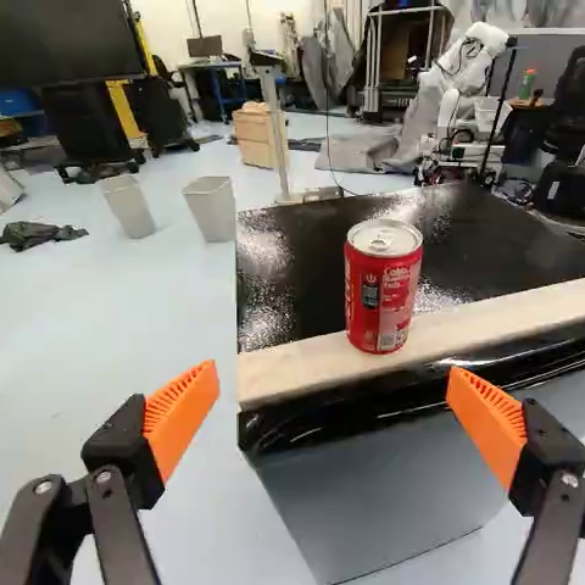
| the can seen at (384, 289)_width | 5.4cm |
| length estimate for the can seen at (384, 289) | 11.5cm |
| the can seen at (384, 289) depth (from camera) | 21.0cm |
